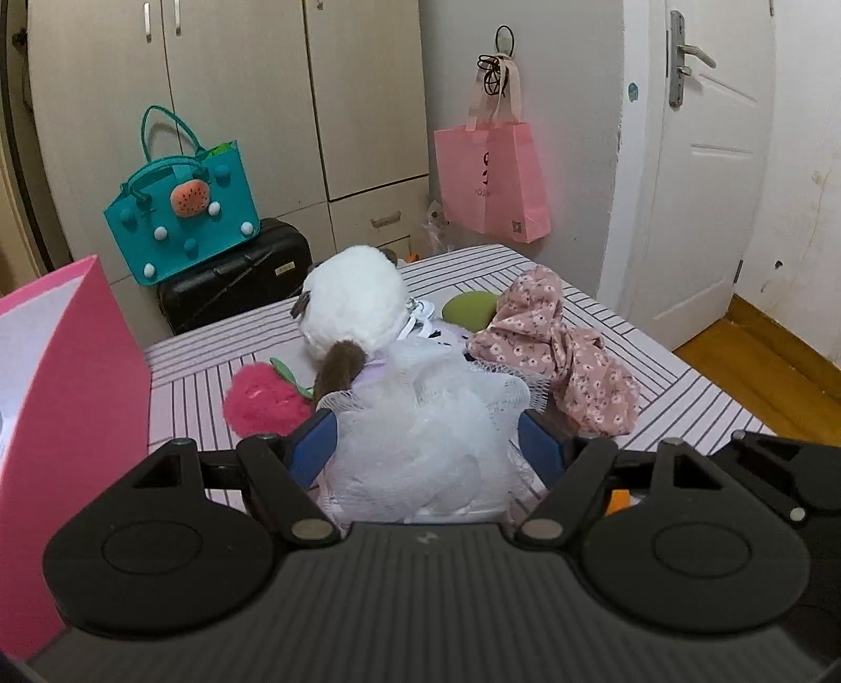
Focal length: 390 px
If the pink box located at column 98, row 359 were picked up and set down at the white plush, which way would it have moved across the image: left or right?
right
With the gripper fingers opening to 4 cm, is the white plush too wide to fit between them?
yes
